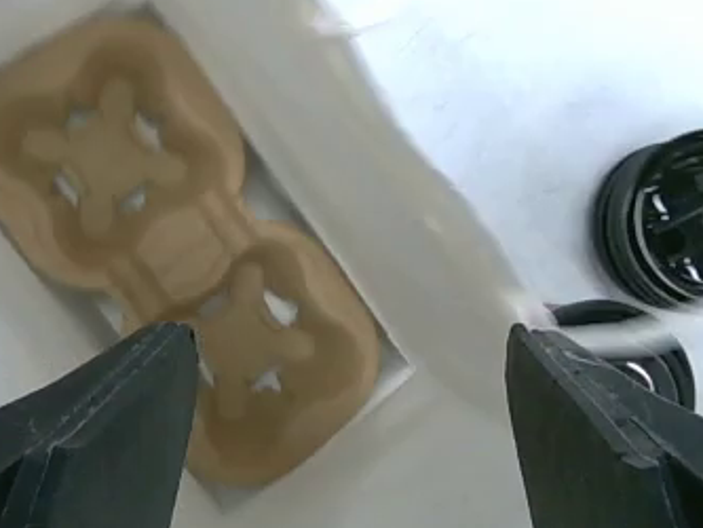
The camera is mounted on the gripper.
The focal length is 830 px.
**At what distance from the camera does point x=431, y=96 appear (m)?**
I'd estimate 0.431 metres.

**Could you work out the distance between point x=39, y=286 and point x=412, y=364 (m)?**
approx 0.184 metres

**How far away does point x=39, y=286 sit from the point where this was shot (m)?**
0.393 metres.

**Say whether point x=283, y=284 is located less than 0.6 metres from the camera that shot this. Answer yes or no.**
Yes.

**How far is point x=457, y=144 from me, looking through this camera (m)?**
Estimated at 0.438 metres.

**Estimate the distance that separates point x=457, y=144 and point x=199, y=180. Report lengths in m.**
Around 0.141 metres.

